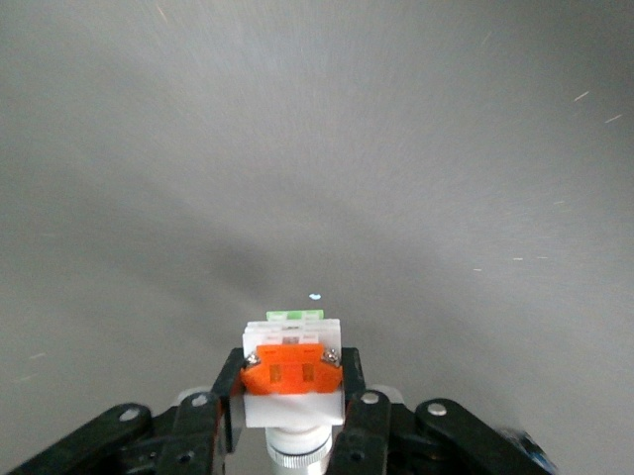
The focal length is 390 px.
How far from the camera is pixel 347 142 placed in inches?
8.57

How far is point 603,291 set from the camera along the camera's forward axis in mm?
236

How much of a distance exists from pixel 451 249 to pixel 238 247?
129 millimetres

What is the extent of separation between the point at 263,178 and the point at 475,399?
0.653 feet

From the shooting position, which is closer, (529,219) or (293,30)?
(293,30)

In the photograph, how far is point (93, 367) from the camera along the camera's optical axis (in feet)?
0.82

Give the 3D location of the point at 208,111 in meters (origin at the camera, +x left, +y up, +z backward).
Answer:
(0.062, 0.073, -0.214)

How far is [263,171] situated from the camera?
222 mm

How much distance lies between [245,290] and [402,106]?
5.61 inches

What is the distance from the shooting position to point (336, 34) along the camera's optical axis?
8.07 inches

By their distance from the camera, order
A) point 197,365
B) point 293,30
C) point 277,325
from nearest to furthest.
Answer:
point 277,325, point 293,30, point 197,365

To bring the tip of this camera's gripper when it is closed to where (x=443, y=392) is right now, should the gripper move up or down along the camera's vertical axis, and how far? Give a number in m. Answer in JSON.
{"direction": "down", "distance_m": 0.038}

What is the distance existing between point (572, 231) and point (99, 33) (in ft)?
0.95

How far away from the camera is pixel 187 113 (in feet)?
0.70

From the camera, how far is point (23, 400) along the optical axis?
0.26 metres

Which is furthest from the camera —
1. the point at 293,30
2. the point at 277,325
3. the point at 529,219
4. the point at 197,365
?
the point at 197,365

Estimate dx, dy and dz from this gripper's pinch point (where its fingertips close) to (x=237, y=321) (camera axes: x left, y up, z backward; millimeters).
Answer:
(42, 12, -79)

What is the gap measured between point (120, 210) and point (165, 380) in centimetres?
11.5

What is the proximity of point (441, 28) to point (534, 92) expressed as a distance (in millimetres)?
63

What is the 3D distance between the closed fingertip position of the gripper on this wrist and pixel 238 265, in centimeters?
9.4

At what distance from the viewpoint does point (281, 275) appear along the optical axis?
0.24m

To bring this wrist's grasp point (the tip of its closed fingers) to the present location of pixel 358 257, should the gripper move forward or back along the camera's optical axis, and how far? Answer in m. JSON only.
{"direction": "forward", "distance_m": 0.069}

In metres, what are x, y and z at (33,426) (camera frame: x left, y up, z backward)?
(0.197, -0.127, -0.262)

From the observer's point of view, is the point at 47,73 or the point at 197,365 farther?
the point at 197,365

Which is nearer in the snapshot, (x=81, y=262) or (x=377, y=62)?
(x=377, y=62)

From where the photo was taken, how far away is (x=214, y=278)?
0.777 feet

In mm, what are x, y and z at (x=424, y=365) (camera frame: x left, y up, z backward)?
(-68, -81, -249)
